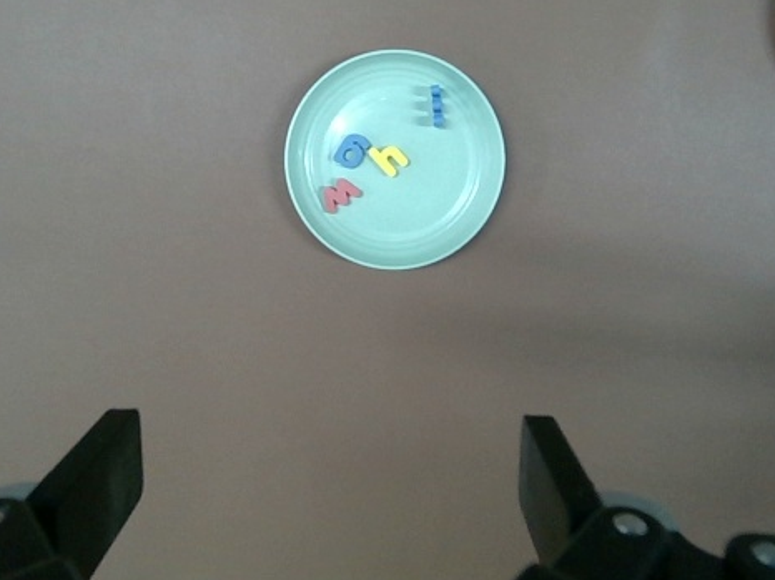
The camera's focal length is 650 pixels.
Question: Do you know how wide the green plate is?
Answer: The true width of the green plate is 20.0 centimeters.

